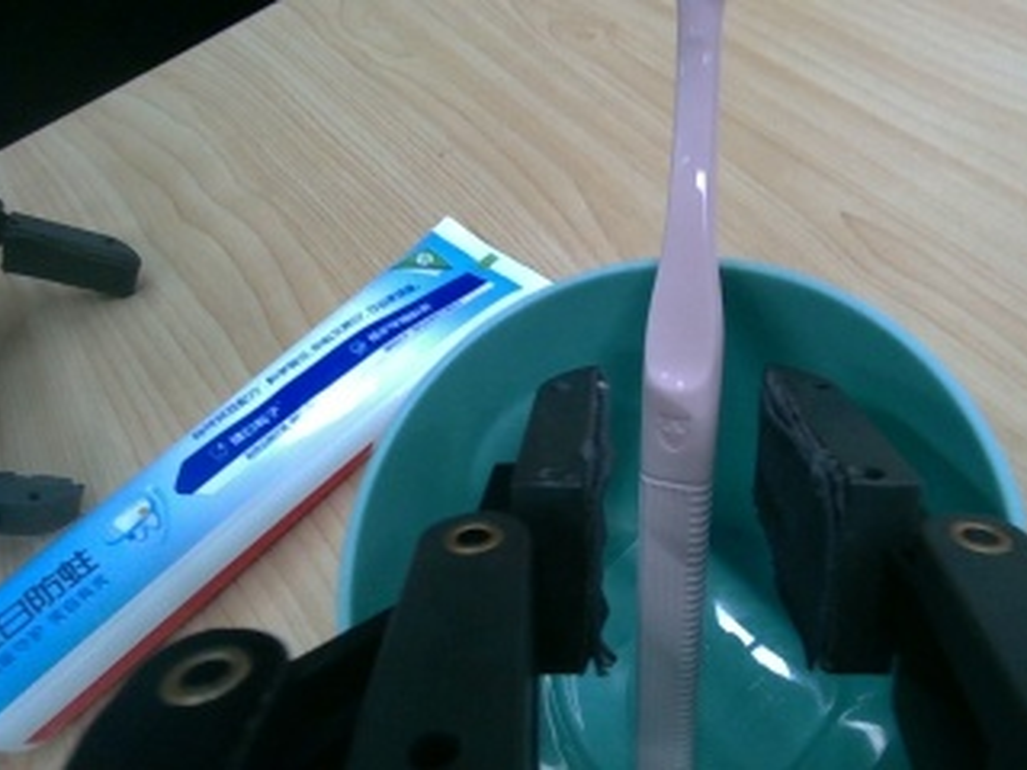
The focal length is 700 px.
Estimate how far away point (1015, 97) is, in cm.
25.8
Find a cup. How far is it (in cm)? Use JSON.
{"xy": [906, 418], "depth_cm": 10.3}
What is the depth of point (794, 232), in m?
0.240
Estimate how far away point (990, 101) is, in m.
0.259
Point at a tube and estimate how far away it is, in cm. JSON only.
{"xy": [293, 434], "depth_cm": 19.6}
